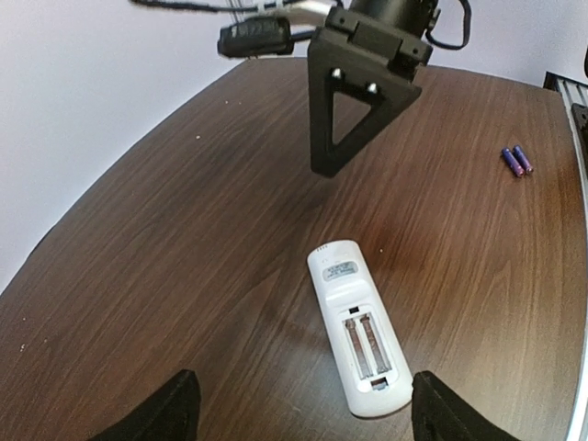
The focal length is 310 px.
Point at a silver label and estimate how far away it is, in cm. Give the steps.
Pixel: (345, 268)
Edge pixels: (324, 275), (356, 265)
Size in the image = √((356 - 324)² + (275 - 265)²) = 34 px
True size ≈ 2.6 cm
Depth = focal length × true size / size in the image = 310 × 2.6 / 34 = 23.7 cm
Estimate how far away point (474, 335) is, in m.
0.196
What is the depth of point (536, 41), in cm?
38.0
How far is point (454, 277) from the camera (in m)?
0.229
